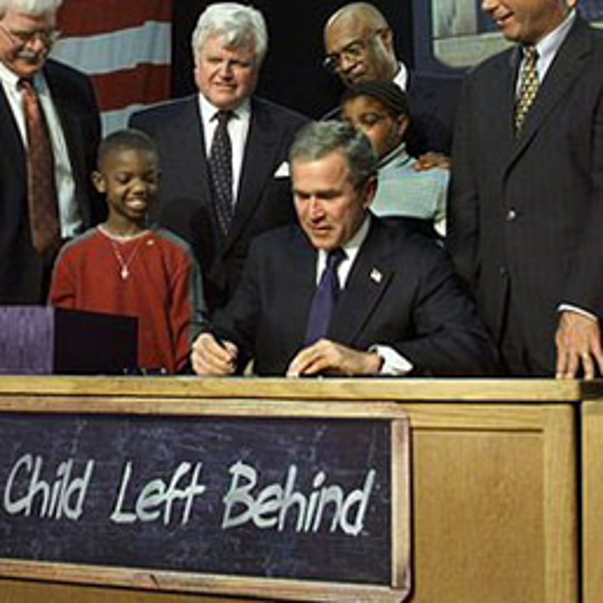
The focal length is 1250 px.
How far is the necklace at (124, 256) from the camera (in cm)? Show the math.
Opposite edges: (121, 236), (121, 279)
Physical span ≈ 8.7 cm
Apparent span = 279 − 236 = 43 px
Distance = focal length × physical span ÷ apparent span = 1250 × 8.7 ÷ 43 = 252.9 cm
